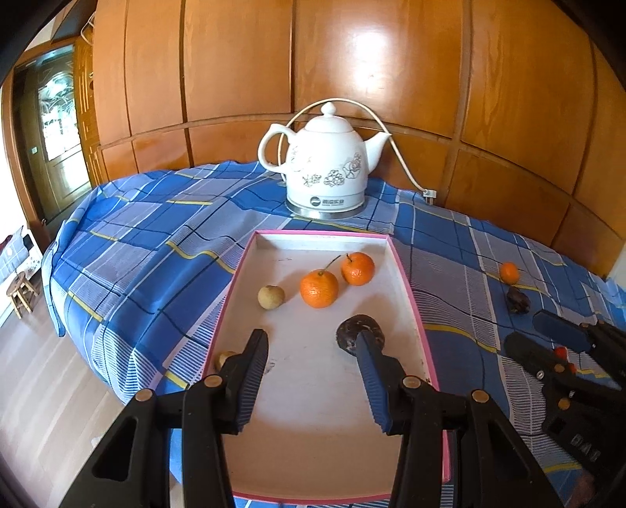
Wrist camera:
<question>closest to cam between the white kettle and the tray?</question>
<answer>The tray.</answer>
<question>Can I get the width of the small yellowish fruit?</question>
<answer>2.9 cm.</answer>
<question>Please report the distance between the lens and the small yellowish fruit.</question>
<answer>24.3 cm.</answer>
